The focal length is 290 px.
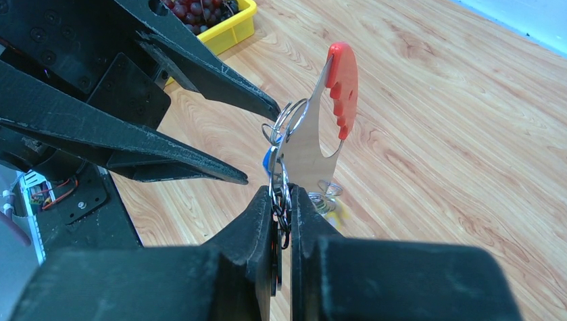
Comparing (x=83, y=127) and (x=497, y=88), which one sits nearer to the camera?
(x=83, y=127)

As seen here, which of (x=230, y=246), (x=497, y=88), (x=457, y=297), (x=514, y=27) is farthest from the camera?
(x=514, y=27)

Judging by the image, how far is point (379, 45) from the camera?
534mm

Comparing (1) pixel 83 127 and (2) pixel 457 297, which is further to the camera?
(1) pixel 83 127

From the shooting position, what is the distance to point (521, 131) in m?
0.421

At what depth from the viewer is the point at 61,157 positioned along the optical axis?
0.426 m

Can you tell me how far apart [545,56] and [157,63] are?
60.7 centimetres

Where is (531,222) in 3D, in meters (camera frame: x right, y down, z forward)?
(0.309, 0.077, 0.361)

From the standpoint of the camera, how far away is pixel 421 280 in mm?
31

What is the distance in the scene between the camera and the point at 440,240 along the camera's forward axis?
364 millimetres

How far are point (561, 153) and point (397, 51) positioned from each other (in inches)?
11.26

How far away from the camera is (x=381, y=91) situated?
48.4 centimetres

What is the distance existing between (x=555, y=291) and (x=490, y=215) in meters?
0.096

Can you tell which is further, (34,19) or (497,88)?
(497,88)

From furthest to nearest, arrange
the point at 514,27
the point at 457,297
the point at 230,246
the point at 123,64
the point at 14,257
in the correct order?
the point at 514,27, the point at 14,257, the point at 123,64, the point at 230,246, the point at 457,297

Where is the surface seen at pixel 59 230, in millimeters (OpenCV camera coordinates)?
(-330, 103, 421)

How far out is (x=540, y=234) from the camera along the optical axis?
13.93 inches

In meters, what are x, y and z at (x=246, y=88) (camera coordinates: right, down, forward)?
(-0.020, -0.038, 0.155)

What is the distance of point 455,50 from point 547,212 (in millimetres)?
298

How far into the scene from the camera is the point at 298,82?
0.512m

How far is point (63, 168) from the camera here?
435mm

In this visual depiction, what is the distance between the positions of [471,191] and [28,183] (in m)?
0.680

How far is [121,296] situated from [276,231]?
0.242 ft
